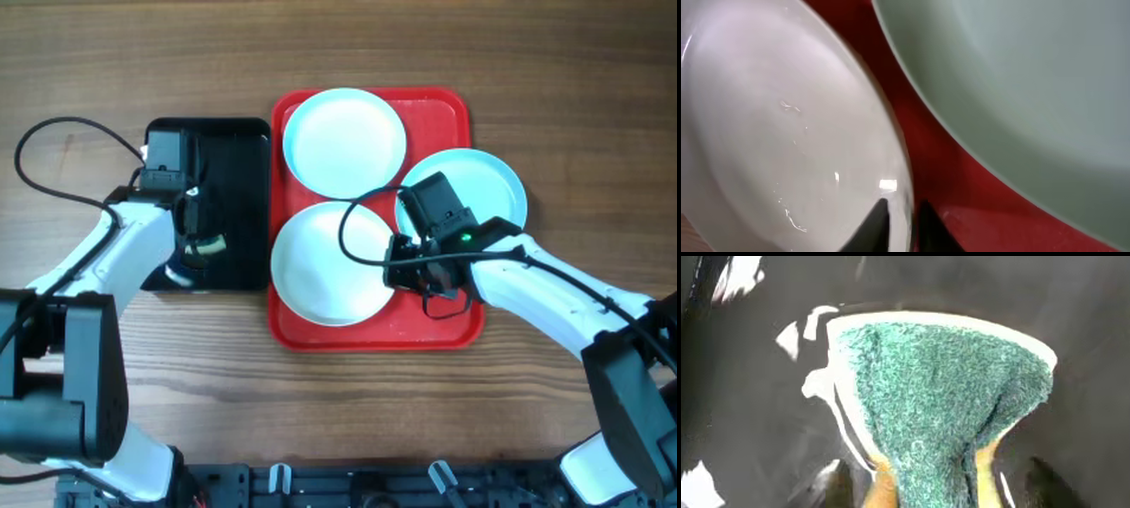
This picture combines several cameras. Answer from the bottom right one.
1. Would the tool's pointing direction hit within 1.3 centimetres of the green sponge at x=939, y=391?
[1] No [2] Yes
1
